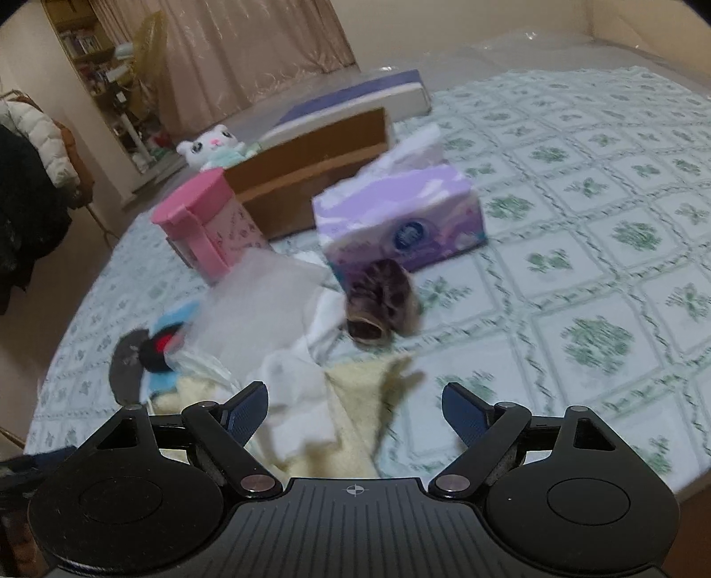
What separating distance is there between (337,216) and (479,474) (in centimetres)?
23.5

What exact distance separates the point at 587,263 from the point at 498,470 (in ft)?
0.747

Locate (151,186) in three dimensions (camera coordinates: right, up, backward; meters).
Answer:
(-1.090, 0.647, -1.451)

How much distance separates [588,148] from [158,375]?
0.544 metres

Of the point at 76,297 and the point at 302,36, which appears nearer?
the point at 76,297

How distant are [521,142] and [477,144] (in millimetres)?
63

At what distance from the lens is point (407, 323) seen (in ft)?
0.778

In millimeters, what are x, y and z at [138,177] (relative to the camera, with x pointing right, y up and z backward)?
(-1323, 791, -1604)

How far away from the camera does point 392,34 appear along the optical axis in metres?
1.041

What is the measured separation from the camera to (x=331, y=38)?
1512 mm

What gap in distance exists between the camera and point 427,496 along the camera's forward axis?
0.058 meters

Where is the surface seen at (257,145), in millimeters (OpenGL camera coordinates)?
(-221, 363, -662)

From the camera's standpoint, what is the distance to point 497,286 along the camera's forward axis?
24.1 centimetres

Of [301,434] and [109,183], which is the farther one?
[109,183]

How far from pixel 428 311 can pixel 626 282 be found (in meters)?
0.166

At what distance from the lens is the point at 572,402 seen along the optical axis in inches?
6.49

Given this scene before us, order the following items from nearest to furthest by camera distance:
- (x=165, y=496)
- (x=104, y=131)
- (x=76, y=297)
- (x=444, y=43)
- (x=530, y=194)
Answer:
1. (x=165, y=496)
2. (x=530, y=194)
3. (x=444, y=43)
4. (x=76, y=297)
5. (x=104, y=131)

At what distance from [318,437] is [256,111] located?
185.8cm

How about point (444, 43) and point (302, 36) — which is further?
point (302, 36)

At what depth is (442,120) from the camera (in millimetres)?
492

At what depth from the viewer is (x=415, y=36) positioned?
1044mm

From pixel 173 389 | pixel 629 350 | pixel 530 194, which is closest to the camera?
pixel 629 350

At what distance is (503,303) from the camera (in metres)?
0.229
